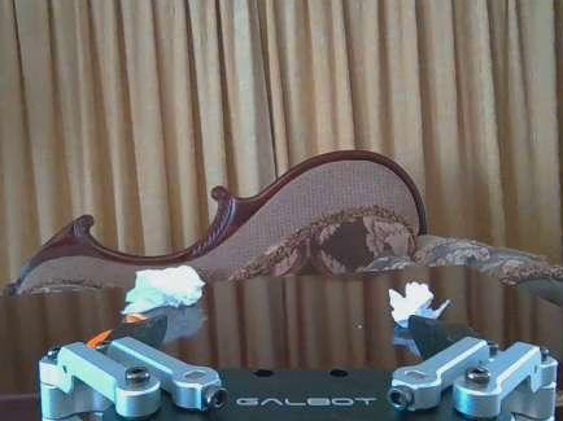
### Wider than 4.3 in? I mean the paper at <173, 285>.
no

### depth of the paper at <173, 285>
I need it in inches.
~27.6 in

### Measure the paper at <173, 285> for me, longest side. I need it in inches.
~4.1 in

